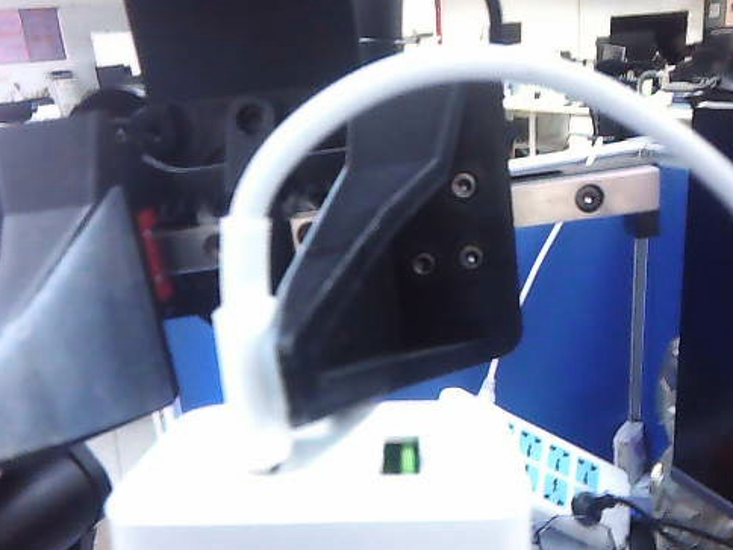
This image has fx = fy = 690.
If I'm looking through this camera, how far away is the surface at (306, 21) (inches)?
About 6 inches
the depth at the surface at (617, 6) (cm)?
About 508 centimeters
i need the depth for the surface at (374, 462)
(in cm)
About 9 centimeters
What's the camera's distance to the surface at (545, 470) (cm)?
About 80 centimeters
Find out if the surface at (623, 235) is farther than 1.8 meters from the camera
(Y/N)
N
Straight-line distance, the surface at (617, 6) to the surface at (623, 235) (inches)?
About 193 inches
